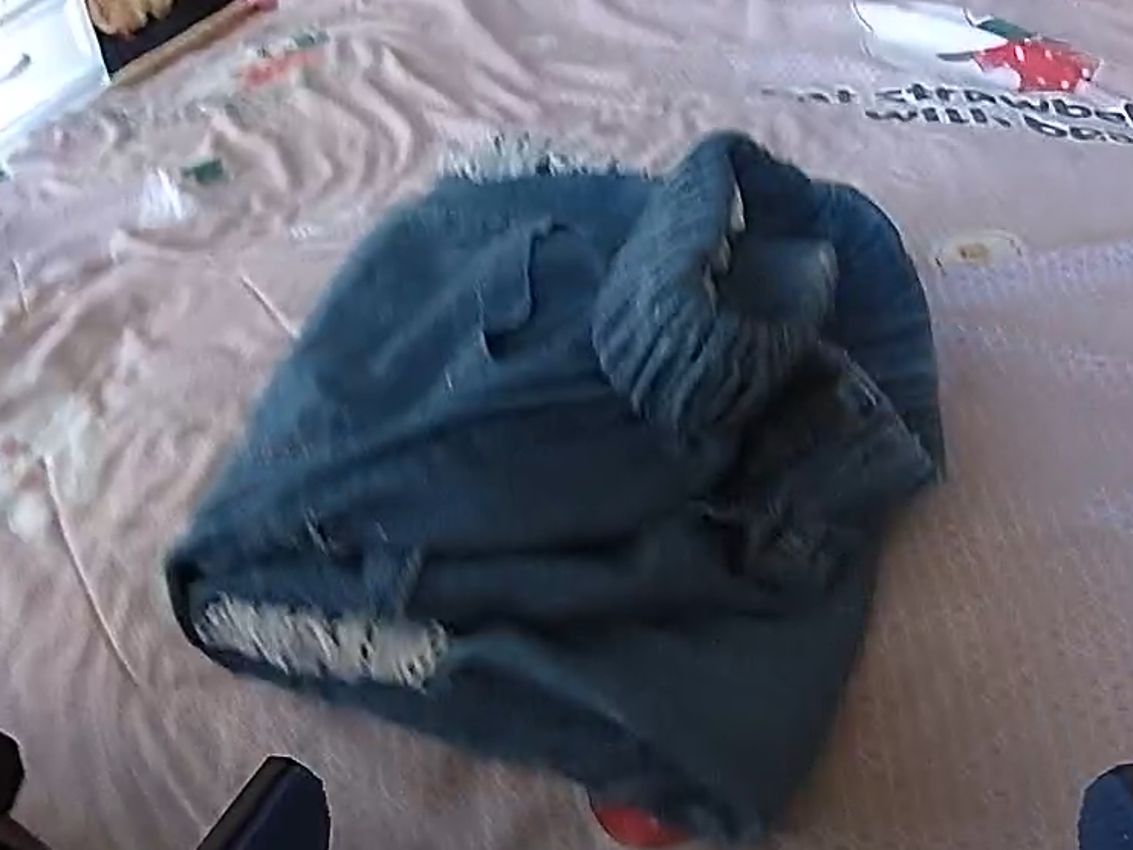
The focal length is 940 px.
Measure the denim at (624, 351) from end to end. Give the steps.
Actual span: about 16.3 cm
Edge pixels: (456, 743), (717, 136)
Span in pixels = sqrt((717 - 456)^2 + (743 - 136)^2) = 661 px
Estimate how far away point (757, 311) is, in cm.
19.1
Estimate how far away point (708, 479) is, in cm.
20.9
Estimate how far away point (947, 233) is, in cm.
34.3
